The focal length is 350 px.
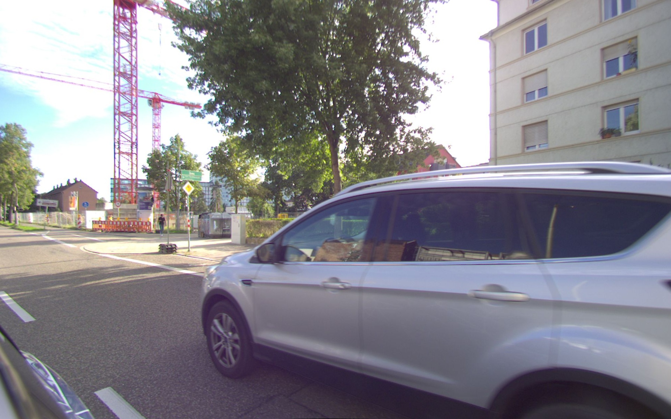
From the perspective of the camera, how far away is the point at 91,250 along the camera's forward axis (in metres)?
14.8

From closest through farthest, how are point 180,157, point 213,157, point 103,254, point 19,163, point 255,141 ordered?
point 255,141
point 103,254
point 213,157
point 180,157
point 19,163

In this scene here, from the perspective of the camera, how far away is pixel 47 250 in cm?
1509

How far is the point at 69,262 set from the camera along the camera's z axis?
10.9 meters

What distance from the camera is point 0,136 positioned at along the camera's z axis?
5962 cm

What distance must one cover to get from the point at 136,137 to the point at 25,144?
37817 millimetres

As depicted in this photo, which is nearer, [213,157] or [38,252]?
[38,252]

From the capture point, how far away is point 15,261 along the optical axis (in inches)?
456

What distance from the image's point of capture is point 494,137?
2381cm

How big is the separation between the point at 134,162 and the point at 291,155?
1447 inches

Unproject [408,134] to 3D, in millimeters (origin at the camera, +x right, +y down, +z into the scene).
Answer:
(2556, -2372, 11458)

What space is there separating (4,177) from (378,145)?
67555mm

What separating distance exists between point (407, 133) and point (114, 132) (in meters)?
41.5

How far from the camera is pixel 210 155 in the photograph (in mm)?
26645

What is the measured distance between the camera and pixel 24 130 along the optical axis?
61176 millimetres

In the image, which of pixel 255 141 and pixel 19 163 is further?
pixel 19 163

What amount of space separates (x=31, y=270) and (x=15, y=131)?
69.6 metres

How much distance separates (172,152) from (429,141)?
30745 millimetres

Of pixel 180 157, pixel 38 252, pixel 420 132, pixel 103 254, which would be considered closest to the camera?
pixel 420 132

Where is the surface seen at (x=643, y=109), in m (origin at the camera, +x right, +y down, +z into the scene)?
(14.95, -4.60, 16.64)

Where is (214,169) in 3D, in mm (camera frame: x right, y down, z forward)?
(-8465, -2764, 25481)

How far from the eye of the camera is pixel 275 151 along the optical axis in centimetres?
1427
